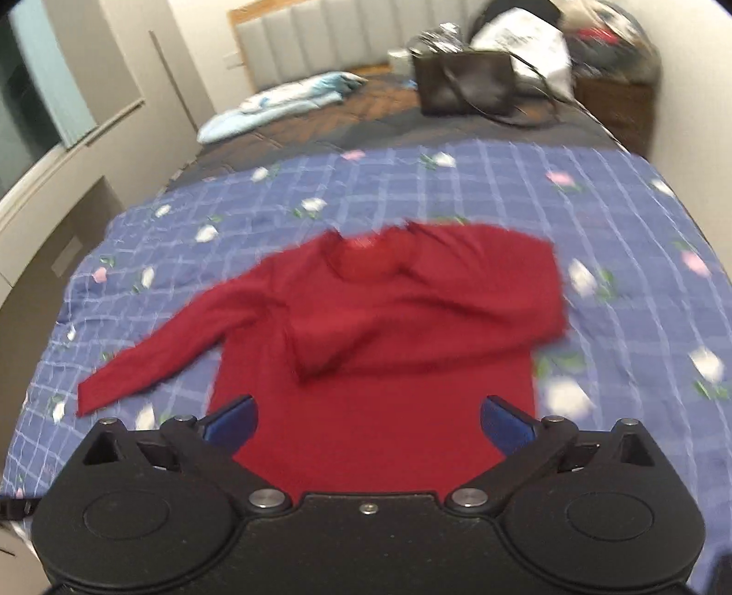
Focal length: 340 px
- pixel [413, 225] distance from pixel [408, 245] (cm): 4
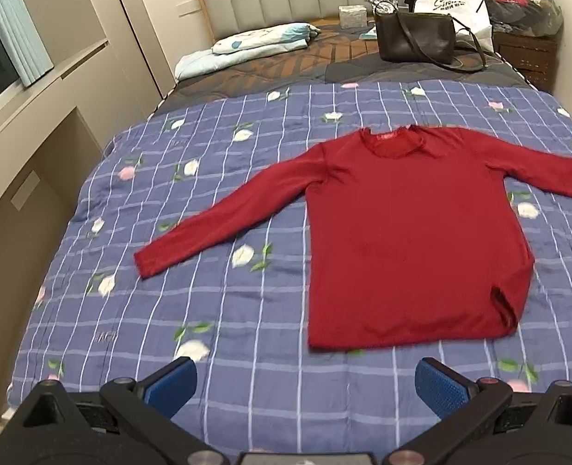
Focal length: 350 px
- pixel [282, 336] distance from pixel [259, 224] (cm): 25
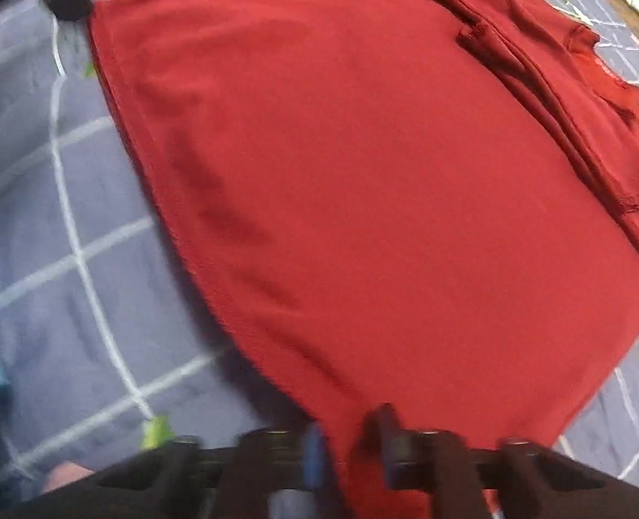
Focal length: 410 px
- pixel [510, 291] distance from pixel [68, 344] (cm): 22
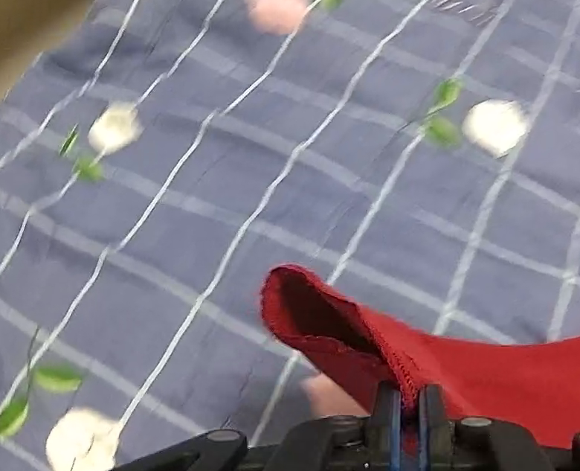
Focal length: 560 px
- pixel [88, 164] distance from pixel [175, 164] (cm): 7
